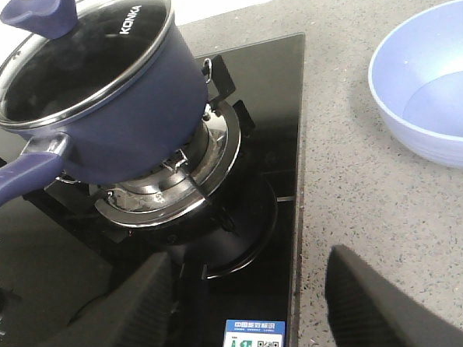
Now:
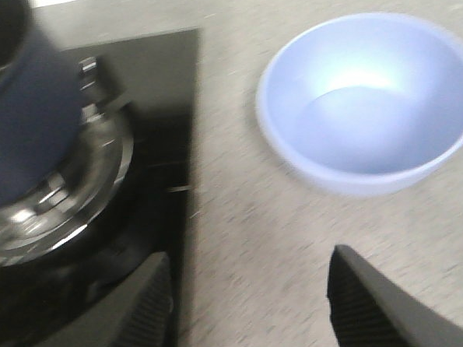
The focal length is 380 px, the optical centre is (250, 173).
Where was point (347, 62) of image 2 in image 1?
[461, 43]
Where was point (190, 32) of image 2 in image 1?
[296, 37]
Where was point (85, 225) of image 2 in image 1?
[203, 199]
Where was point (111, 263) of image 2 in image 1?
[225, 233]
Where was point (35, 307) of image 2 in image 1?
hidden
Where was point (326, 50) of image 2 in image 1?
[439, 32]
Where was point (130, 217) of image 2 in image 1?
[242, 194]
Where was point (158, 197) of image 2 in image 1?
[267, 177]
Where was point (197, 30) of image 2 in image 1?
[303, 35]
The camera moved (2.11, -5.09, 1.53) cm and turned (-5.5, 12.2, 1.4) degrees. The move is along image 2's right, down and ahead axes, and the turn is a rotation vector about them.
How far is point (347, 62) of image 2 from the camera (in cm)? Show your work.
Match in image 1: (461, 43)
Lens distortion: small
With the camera's turn undone = (461, 43) rotated by (5.5, -12.2, -1.4) degrees = (367, 10)
Disparity in y = 10 − 62 = -52 px
Pixels from centre = 10 − 173 = -163 px
Depth = (focal length × move down − pixels from centre × move ahead) / disparity = (380 × (-5.09) − (-163) × 1.53) / (-52) = (-1934.2 − (-249.39)) / (-52) = -1684.81 / (-52) = 32.4 cm
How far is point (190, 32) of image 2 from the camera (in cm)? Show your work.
Match in image 1: (296, 37)
Lens distortion: small
With the camera's turn undone = (296, 37) rotated by (5.5, -12.2, -1.4) degrees = (211, -6)
Disparity in y = -6 − 32 = -38 px
Pixels from centre = -6 − 173 = -179 px
Depth = (focal length × move down − pixels from centre × move ahead) / disparity = (380 × (-5.09) − (-179) × 1.53) / (-38) = (-1934.2 − (-273.87)) / (-38) = -1660.33 / (-38) = 43.7 cm
